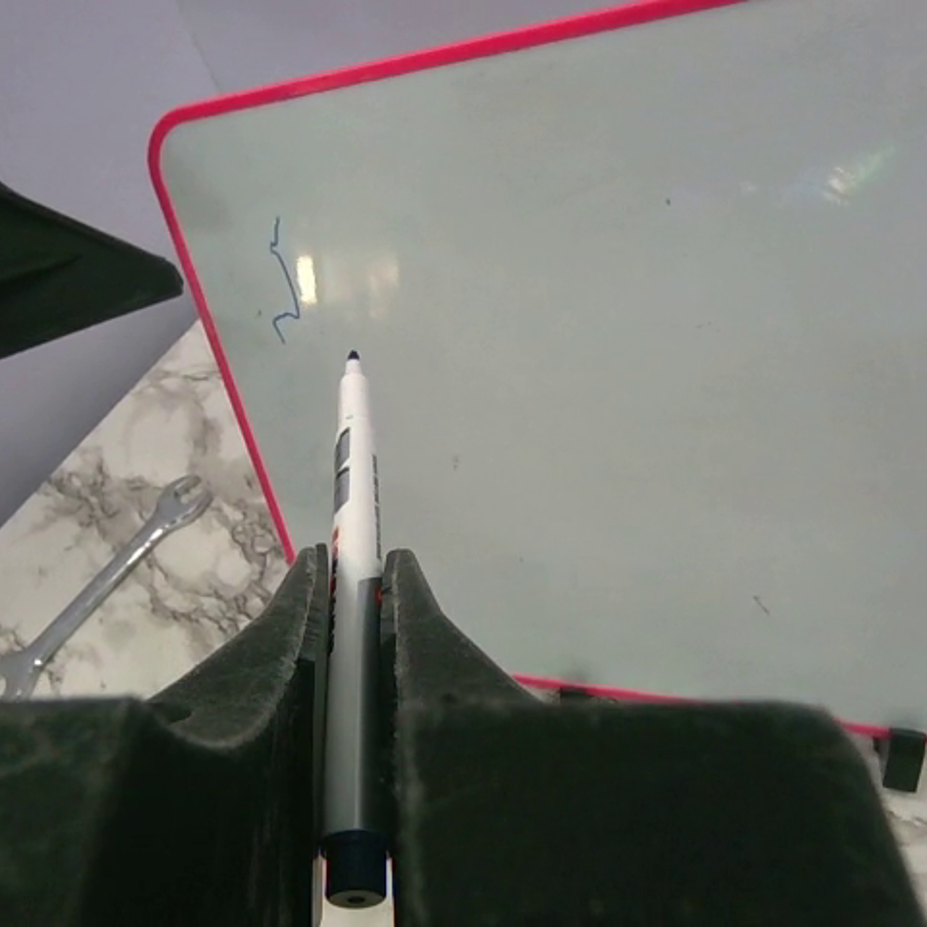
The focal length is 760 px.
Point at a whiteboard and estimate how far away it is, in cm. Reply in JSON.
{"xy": [665, 279], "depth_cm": 26.1}
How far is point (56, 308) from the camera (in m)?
0.26
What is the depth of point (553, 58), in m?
0.24
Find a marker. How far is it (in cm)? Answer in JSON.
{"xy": [356, 839], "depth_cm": 8.9}
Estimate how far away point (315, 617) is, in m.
0.11
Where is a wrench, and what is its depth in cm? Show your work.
Location: (184, 501)
Opposite edges: (6, 683), (203, 487)
Size in the image = √((203 − 6)² + (683 − 487)²) = 278 px
True size ≈ 19.7 cm
Depth = focal length × true size / size in the image = 760 × 19.7 / 278 = 53.9 cm
